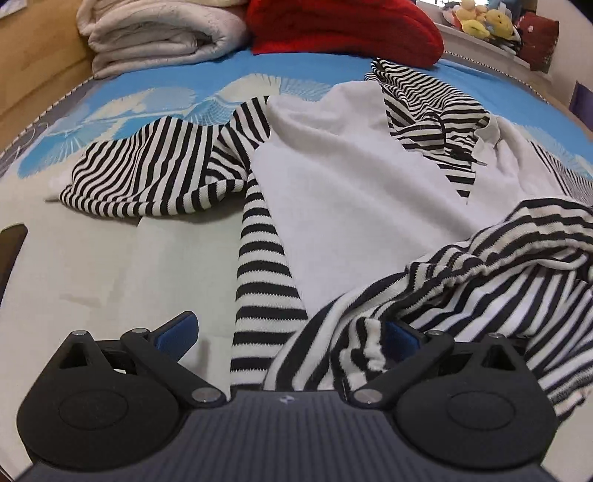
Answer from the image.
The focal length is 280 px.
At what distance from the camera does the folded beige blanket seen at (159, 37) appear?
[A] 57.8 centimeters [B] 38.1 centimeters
A
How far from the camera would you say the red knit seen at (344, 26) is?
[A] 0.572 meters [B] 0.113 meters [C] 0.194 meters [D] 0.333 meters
A
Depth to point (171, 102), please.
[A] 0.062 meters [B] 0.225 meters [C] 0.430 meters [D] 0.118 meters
C
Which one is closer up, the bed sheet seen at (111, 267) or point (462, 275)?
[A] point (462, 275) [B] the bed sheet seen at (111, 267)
A
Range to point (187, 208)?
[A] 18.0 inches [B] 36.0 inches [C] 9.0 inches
C
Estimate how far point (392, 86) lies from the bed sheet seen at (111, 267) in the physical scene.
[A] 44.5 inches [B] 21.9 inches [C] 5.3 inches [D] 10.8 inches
B
